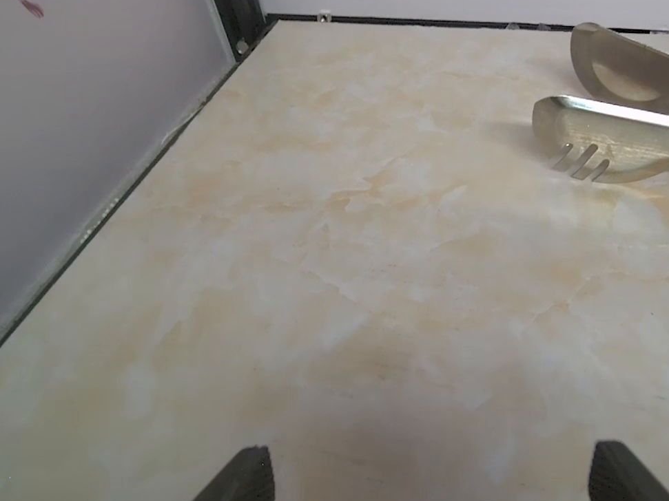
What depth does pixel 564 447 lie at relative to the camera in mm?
161

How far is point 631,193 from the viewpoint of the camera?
225mm

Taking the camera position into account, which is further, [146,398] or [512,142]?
[512,142]

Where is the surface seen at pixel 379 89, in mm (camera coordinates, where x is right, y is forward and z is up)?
(35, 327, 110)

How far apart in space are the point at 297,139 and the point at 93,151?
0.15 metres

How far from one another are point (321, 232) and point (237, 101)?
146 mm

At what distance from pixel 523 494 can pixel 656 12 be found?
0.38 m

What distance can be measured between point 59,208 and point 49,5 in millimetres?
118

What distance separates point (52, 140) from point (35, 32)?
0.06m

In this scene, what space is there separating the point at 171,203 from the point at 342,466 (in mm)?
175

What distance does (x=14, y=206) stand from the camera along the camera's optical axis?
0.32 meters

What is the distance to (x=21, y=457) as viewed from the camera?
0.21 metres

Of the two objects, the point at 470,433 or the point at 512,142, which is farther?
the point at 512,142

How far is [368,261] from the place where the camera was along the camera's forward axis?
23.1 centimetres

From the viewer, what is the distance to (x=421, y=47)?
0.36 m

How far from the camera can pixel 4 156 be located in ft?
1.01

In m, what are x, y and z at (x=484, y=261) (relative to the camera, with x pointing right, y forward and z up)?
(0.074, 0.217, -0.005)

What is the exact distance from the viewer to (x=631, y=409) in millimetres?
162

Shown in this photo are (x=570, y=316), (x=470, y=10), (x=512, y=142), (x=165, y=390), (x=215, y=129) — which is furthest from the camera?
(x=470, y=10)

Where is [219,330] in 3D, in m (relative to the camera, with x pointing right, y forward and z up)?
(-0.048, 0.223, -0.032)

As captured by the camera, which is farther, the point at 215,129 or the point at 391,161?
the point at 215,129

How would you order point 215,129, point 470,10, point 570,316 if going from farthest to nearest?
point 470,10 → point 215,129 → point 570,316

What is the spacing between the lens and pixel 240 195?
0.28 metres
